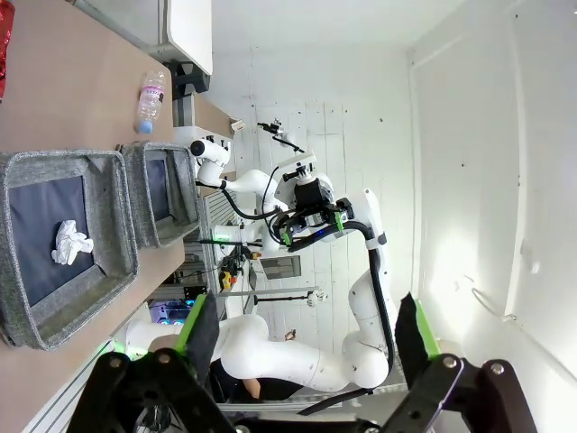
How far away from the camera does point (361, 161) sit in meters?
3.30

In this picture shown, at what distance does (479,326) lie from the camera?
2.20 m

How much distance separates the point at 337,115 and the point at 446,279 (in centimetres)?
194.0

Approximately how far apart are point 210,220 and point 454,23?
91.69 inches

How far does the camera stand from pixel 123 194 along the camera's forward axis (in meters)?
0.51

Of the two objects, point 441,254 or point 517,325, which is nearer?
point 517,325

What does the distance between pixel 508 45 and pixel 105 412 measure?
2.25 meters

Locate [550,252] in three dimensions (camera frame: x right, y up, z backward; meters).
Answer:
(1.442, -0.171, -1.424)

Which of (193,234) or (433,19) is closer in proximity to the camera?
(193,234)

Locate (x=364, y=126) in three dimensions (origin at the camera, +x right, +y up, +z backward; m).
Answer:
(0.742, 0.978, -3.232)

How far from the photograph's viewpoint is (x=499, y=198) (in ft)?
6.23

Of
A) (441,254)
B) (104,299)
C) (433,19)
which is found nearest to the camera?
(104,299)

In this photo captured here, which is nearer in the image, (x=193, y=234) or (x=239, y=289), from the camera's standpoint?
(x=193, y=234)

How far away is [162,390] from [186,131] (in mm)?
1726

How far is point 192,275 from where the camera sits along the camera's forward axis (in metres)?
1.96

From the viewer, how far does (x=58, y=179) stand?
15.75 inches

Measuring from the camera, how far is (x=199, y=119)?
5.918 feet

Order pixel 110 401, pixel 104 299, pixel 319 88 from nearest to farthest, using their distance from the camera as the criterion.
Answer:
pixel 110 401 → pixel 104 299 → pixel 319 88

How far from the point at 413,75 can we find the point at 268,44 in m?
1.50

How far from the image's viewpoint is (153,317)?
2430mm

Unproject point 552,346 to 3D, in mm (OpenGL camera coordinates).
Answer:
(1498, -724, -1358)

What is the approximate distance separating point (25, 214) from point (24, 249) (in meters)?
0.05

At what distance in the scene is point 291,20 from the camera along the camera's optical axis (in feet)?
8.05
